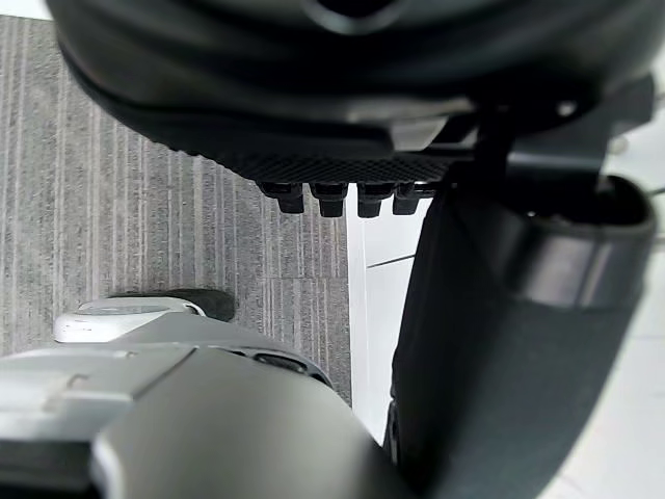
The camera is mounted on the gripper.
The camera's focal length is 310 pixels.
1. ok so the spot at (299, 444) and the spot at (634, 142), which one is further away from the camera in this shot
spot at (634, 142)
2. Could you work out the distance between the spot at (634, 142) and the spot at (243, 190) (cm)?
53.2
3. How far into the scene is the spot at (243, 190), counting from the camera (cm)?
56.2
